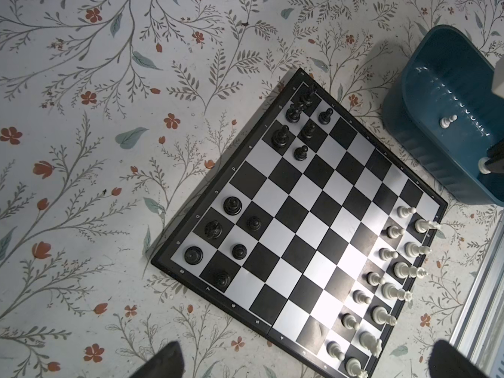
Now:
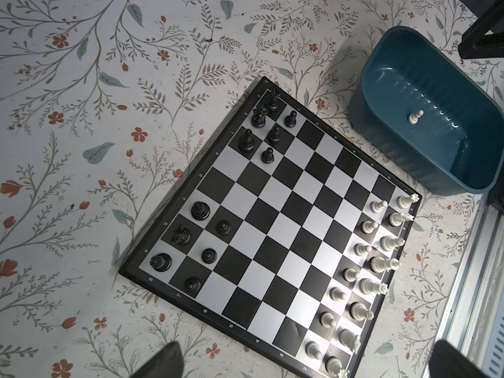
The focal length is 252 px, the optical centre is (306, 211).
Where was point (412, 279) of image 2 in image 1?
[431, 285]
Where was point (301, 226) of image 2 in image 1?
[329, 227]
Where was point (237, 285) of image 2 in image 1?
[265, 282]
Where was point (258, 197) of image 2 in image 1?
[288, 194]
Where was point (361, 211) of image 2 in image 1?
[388, 216]
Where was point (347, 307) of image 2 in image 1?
[369, 310]
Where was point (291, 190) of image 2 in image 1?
[321, 190]
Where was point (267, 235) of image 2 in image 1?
[295, 234]
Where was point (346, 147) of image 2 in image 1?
[377, 149]
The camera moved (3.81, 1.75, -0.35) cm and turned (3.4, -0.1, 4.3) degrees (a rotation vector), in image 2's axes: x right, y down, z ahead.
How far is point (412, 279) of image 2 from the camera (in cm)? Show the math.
Match in image 1: (431, 285)
Lens distortion: small
Corrected for the turn = (431, 285) rotated by (-3.4, 0.1, -4.3) degrees = (440, 292)
Parallax in x = 440 - 412 = 28 px
Pixels from centre = 440 - 306 = 134 px
Depth = (focal length * move right - pixels from centre * move ahead) / parallax = (252 * 3.81 - 134 * (-0.35)) / 28 = (960.12 - (-46.9)) / 28 = 1007.02 / 28 = 36.0 cm
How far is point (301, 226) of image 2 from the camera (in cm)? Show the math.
Match in image 1: (329, 227)
Lens distortion: small
Corrected for the turn = (329, 227) rotated by (-3.4, 0.1, -4.3) degrees = (331, 240)
Parallax in x = 331 - 301 = 30 px
Pixels from centre = 331 - 306 = 25 px
Depth = (focal length * move right - pixels from centre * move ahead) / parallax = (252 * 3.81 - 25 * (-0.35)) / 30 = (960.12 - (-8.75)) / 30 = 968.87 / 30 = 32.3 cm
